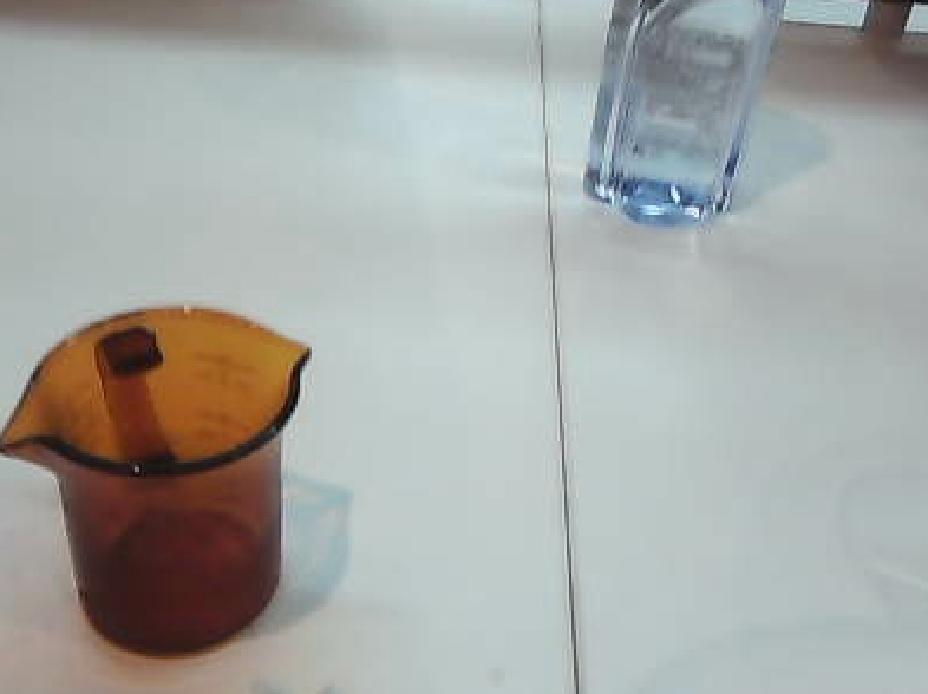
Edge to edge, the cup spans 5.7 centimetres.
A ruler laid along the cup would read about 8.0 centimetres.
